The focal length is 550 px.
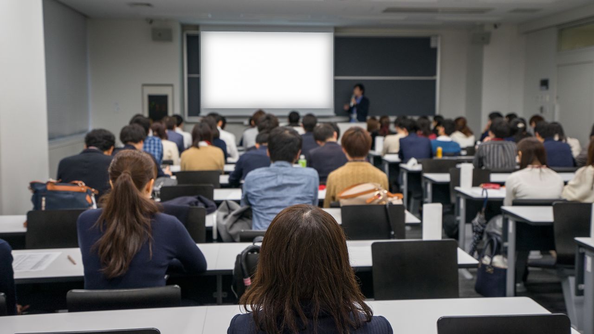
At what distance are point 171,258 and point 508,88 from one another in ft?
36.9

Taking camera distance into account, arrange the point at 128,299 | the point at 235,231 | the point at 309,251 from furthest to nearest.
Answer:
the point at 235,231, the point at 128,299, the point at 309,251

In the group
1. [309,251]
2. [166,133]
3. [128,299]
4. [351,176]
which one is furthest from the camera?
[166,133]

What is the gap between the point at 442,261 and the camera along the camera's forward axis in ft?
7.95

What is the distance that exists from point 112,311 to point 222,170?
3713mm

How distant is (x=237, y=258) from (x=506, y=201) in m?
2.72

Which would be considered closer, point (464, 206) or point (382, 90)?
point (464, 206)

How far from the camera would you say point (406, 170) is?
6.62 metres

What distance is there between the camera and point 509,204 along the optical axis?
4211mm

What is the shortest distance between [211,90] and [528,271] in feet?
27.4

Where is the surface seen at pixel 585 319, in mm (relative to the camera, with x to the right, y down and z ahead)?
(1535, 810, 2928)

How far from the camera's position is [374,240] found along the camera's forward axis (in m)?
3.14

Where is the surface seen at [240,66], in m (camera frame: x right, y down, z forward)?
(-1.21, -2.16, 11.77)

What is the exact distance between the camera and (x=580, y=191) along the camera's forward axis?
3.85 meters

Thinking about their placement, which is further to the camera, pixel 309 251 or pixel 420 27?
pixel 420 27

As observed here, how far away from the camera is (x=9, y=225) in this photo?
350cm

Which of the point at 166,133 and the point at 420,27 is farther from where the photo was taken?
the point at 420,27

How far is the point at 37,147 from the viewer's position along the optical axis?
16.9 feet

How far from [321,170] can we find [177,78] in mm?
6911

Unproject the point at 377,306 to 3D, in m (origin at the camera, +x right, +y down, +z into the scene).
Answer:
(0.31, 0.53, 2.09)

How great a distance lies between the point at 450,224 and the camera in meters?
5.39

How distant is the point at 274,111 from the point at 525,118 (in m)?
5.43

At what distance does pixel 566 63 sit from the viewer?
33.7 ft
